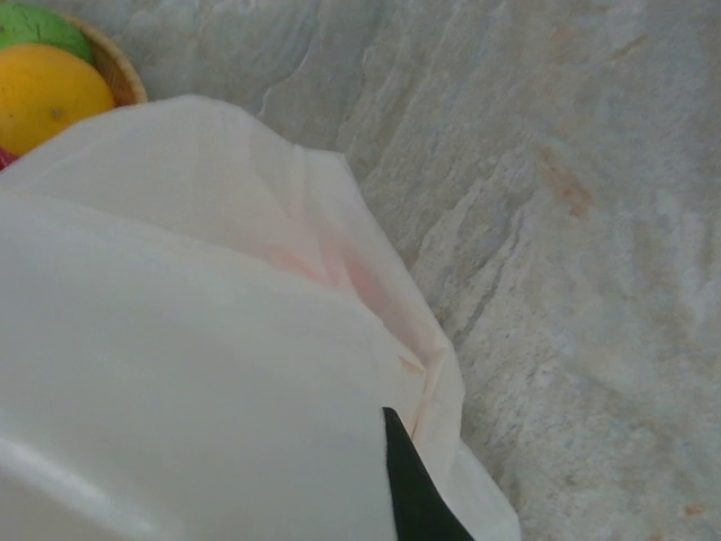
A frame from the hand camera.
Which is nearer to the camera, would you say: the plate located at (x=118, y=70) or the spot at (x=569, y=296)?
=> The spot at (x=569, y=296).
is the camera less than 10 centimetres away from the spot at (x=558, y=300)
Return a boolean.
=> False
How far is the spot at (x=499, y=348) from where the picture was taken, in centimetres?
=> 27.7 centimetres.
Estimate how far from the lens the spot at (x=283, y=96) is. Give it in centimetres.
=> 33.8 centimetres.
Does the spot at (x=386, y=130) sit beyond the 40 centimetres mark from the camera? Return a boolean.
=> False
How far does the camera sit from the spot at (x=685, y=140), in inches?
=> 11.1 inches.
